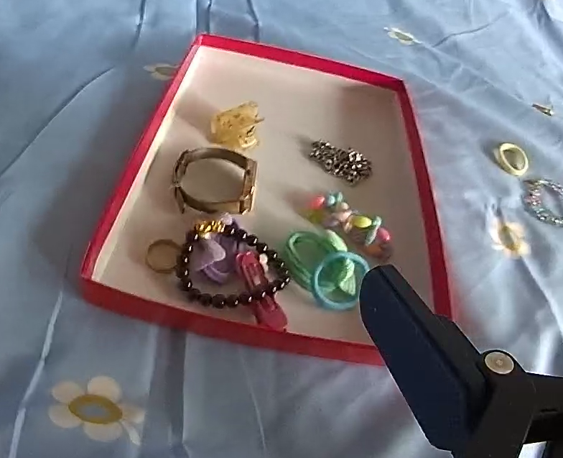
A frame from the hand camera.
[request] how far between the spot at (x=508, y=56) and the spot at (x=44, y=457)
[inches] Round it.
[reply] About 27 in
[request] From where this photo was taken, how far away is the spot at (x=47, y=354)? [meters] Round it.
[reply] About 0.20 m
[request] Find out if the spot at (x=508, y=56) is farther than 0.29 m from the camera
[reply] Yep
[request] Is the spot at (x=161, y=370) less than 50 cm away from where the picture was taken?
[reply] Yep
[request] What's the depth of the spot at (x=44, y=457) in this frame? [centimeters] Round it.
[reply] About 16 cm
